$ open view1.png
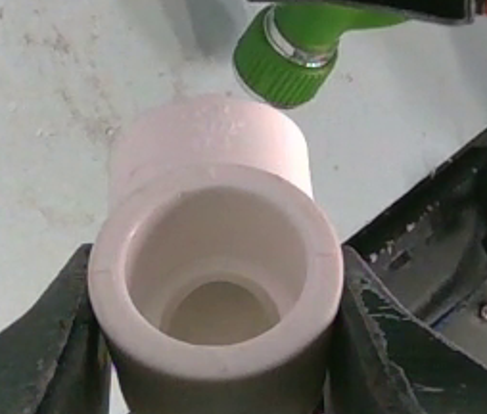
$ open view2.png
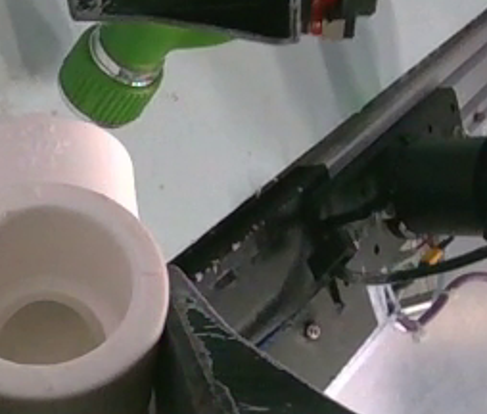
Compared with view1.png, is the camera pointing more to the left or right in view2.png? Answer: right
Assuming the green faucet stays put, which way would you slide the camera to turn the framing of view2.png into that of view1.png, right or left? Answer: left
